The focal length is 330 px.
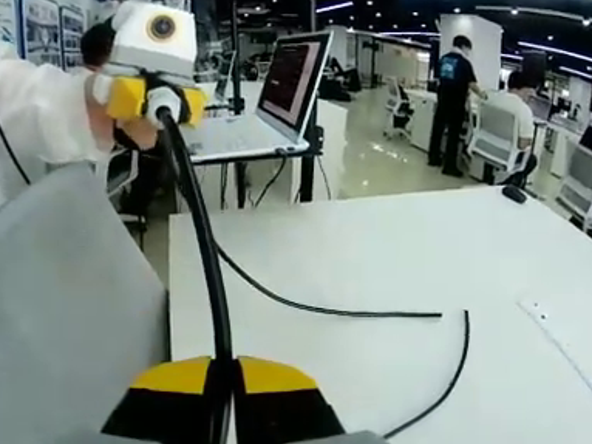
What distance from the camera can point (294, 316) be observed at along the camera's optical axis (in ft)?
1.446

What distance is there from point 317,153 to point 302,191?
0.217 meters

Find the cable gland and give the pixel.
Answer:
(164, 109)

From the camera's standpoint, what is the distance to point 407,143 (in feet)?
14.159

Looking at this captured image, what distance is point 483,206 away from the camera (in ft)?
2.727

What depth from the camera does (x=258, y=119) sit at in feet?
2.754

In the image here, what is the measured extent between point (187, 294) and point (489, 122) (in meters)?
2.877

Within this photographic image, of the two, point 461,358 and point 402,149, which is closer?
point 461,358

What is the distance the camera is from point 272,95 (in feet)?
2.653

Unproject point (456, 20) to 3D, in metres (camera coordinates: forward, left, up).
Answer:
(4.637, -3.178, 3.549)

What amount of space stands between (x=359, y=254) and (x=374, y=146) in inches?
147.81

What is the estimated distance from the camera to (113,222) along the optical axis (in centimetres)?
37.7

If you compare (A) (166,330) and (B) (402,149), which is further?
(B) (402,149)

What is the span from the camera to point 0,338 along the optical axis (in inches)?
6.15

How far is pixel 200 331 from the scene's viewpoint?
0.397m

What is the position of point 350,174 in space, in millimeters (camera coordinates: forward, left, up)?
(3115, -532, 456)

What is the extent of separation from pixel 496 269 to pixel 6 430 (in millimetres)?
749

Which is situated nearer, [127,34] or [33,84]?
[127,34]
